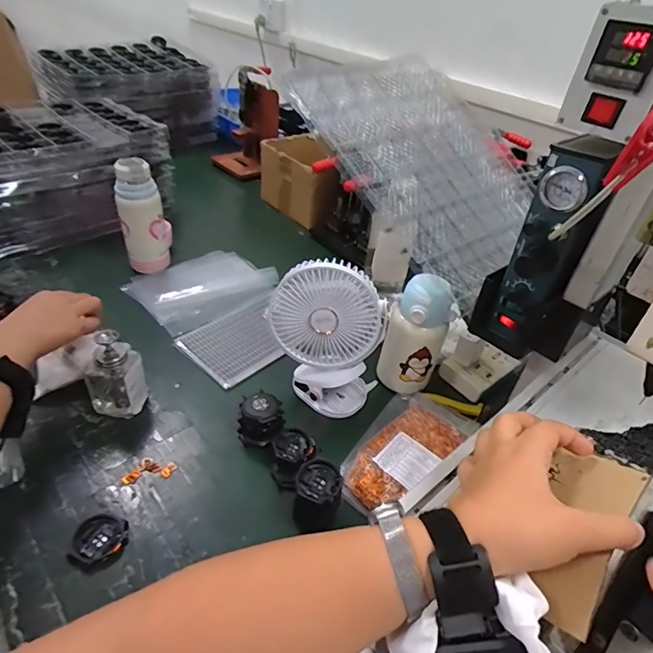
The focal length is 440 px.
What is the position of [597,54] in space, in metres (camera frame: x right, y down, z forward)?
(0.240, -0.241, 0.393)

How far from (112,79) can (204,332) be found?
1022mm

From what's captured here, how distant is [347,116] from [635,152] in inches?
17.66

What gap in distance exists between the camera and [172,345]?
68.2cm

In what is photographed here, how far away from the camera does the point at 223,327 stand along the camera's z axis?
0.737 m

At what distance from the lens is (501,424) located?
0.335m

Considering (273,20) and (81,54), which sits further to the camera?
(273,20)

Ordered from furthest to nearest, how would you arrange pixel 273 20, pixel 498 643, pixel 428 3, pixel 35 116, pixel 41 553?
pixel 273 20, pixel 428 3, pixel 35 116, pixel 41 553, pixel 498 643

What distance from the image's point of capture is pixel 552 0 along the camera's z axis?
1.204 meters

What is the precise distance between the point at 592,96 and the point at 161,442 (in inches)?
23.43

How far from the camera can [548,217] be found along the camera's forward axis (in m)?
0.471

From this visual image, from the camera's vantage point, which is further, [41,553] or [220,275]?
[220,275]

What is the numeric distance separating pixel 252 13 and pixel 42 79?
4.089 feet

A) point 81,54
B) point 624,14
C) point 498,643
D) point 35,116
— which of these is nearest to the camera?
point 498,643

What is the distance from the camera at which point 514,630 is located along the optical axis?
243 mm

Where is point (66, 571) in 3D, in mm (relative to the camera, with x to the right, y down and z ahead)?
(-255, 240, 435)

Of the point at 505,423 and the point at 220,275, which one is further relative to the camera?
the point at 220,275

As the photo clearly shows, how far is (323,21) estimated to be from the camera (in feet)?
4.444

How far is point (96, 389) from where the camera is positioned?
584 millimetres

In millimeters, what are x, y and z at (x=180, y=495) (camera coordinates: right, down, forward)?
(-166, 192, 504)

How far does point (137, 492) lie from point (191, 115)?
133.1 cm

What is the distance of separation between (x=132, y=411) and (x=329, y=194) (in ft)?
2.026

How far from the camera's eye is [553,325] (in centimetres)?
51.5
